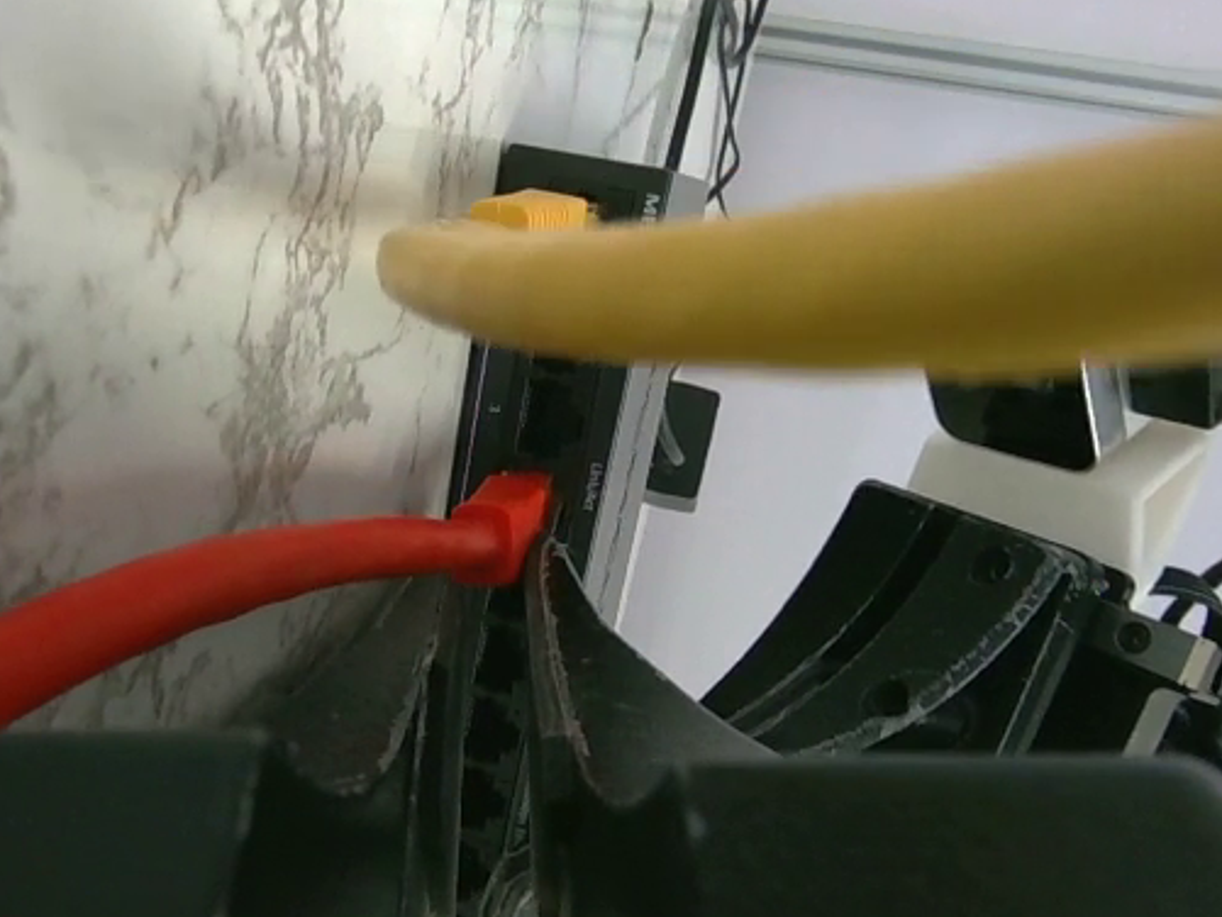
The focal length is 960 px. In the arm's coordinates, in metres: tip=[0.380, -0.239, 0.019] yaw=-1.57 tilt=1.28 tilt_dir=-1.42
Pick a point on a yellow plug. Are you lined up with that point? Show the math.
Yellow plug: pixel (530, 208)
Where the gripper would land, going straight down: (419, 553)
Gap right in the image ≈ 0.011 m
Gap up in the image ≈ 0.056 m
Image right, in the arm's axes = (cos(yaw), sin(yaw)) = (cos(-1.57), sin(-1.57)) = (0.001, -1.000)
Image up, in the arm's axes = (-sin(yaw), cos(yaw)) = (1.000, 0.001)
Move = gap right × image right + gap up × image up = 0.011 × (0.001, -1.000) + 0.056 × (1.000, 0.001) = (0.056, -0.011) m
Target = tip + move = (0.380, -0.239) + (0.056, -0.011) = (0.436, -0.250) m
Distance to move = √(0.056² + (-0.011)²) = 0.057 m
Lined up (within 0.02 m)? 0.057 ≥ 0.02, so no
